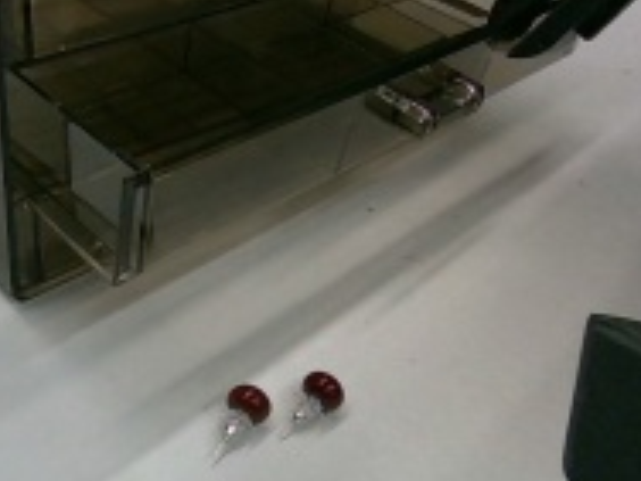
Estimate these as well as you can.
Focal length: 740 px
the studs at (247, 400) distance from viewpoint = 18.2 cm
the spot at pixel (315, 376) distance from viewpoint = 19.3 cm
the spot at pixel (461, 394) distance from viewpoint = 21.2 cm
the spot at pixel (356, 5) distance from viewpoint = 25.1 cm
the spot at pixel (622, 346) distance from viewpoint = 9.0 cm
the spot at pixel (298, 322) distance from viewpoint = 21.9 cm
